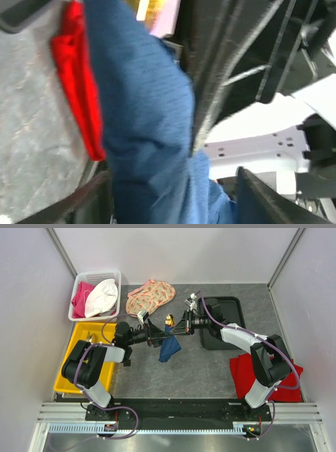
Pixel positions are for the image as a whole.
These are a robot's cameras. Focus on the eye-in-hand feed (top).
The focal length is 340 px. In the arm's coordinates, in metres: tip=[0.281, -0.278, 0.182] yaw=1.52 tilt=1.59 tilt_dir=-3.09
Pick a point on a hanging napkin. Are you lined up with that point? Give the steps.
Hanging napkin: at (156, 185)
Going straight down, the gripper lands at: (174, 176)
Error right in the image ~ -0.026 m
Error up in the image ~ -0.023 m
Image right, in the arm's axes = (cos(yaw), sin(yaw)) = (cos(1.52), sin(1.52)) = (0.051, 0.999)
Image up, in the arm's axes = (-sin(yaw), cos(yaw)) = (-0.999, 0.051)
Move = error right * image right + error up * image up = -0.026 * (0.051, 0.999) + (-0.023) * (-0.999, 0.051) = (0.022, -0.027) m
New position = tip + move = (0.281, -0.278) + (0.022, -0.027) = (0.303, -0.305) m
Distance to move = sqrt(0.022**2 + (-0.027)**2) = 0.035 m
Lined up (within 0.02 m)? 0.035 >= 0.02, so no
